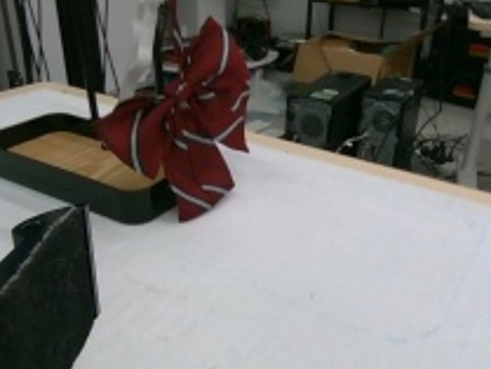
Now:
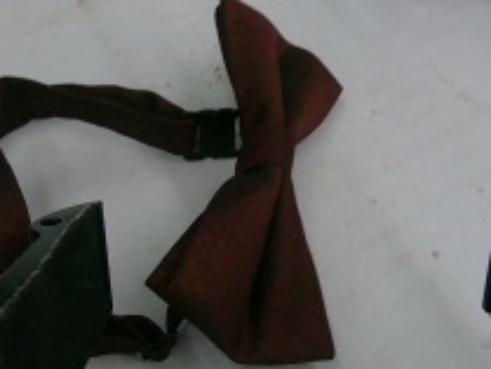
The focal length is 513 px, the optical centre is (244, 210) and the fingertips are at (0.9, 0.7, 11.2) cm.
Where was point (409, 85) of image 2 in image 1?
[112, 294]
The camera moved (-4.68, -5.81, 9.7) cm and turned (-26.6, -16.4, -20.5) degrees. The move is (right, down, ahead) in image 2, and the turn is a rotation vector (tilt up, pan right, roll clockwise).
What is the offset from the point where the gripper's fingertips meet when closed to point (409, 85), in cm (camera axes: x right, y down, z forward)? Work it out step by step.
Same point in image 1: (112, 294)
Lens distortion: small
With the camera's turn undone = (112, 294) rotated by (26.6, 16.4, 20.5) degrees = (281, 28)
Disparity in x = 281 - 409 = -128 px
Pixels from centre = 281 - 244 = 37 px
Depth = (focal length · move right - pixels from centre · move ahead) / disparity = (513 · (-4.68) - 37 · 9.7) / (-128) = (-2400.84 - 358.9) / (-128) = -2759.74 / (-128) = 21.6 cm
Right of the camera = (x - centre x) · depth / focal length = (409 - 244) · 21.6 / 513 = 6.9 cm
Down from the camera = (y - centre y) · depth / focal length = (85 - 210) · 21.6 / 513 = -5.3 cm
Offset = (right, down, depth) - fingertips = (6.9, -5.3, 21.6) - (0.9, 0.7, 11.2) = (6.0, -6.0, 10.4) cm
Between the fingers? no
